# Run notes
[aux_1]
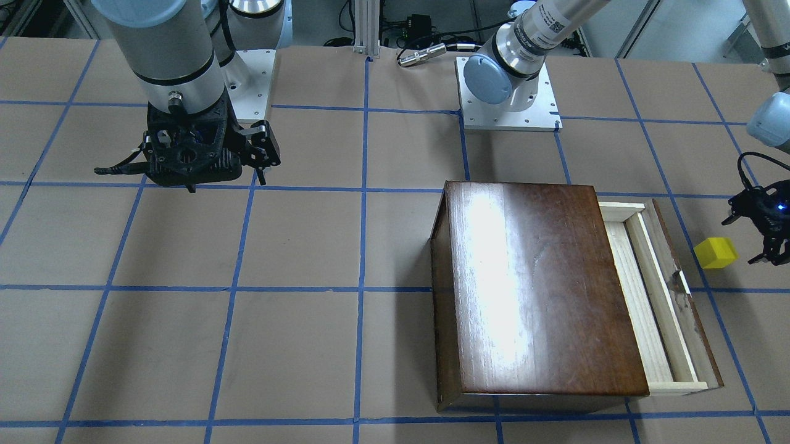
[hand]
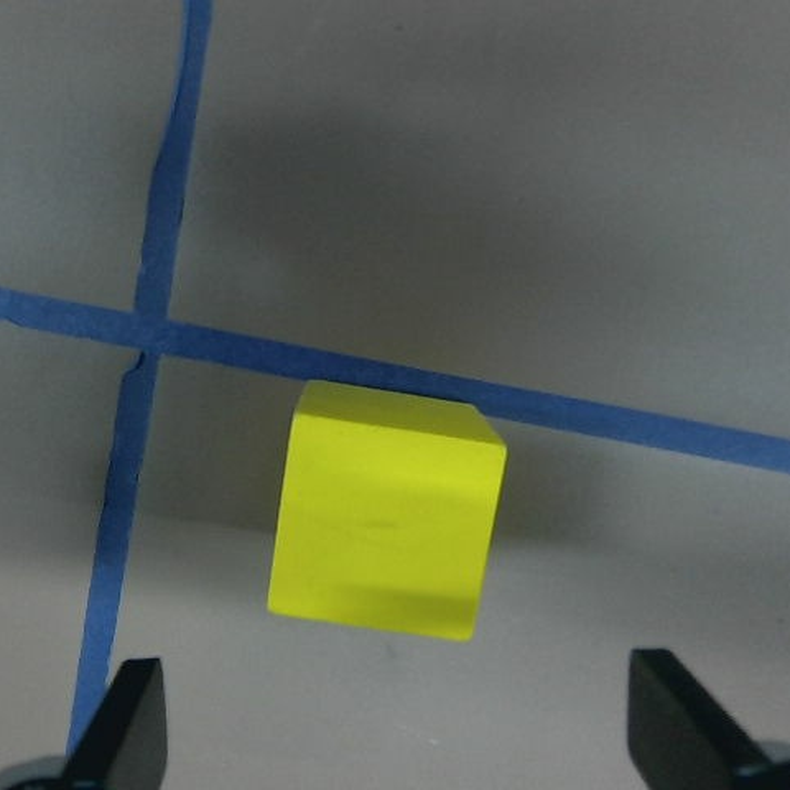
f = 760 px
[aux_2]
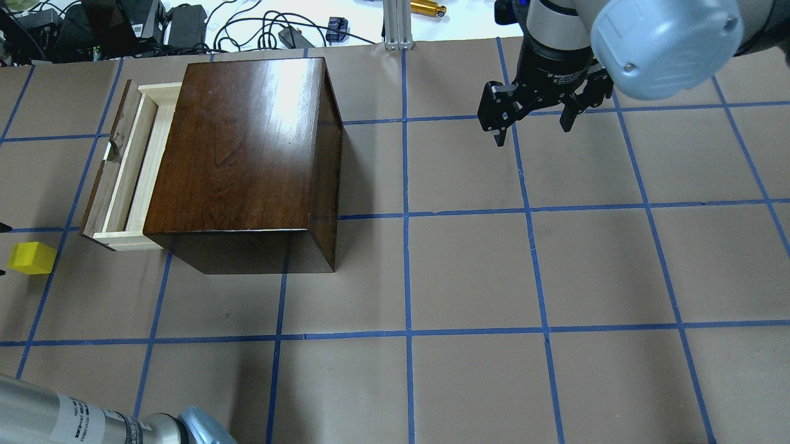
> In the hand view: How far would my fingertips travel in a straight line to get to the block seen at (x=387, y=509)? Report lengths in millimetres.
34
